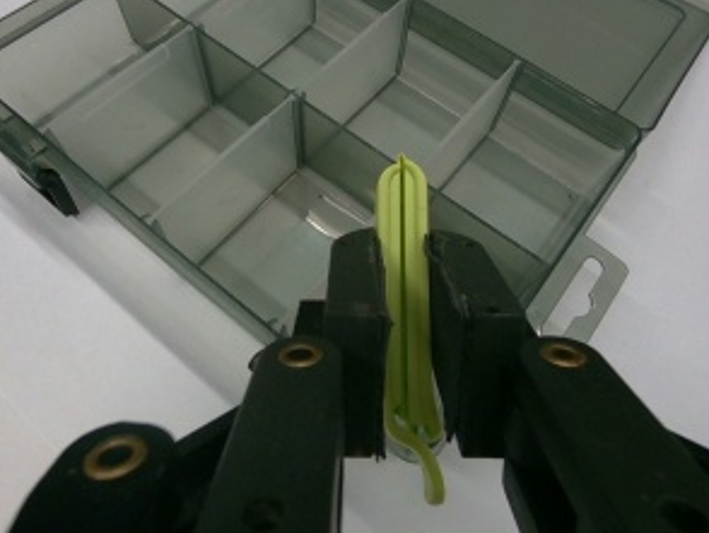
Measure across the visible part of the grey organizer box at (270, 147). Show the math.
Physical span ≈ 21.0 cm
Edges: (1, 147), (633, 147)
Apparent span = 633 - 1 = 632 px
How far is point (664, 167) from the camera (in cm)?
21.8
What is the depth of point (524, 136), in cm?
22.0
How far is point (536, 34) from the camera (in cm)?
24.6
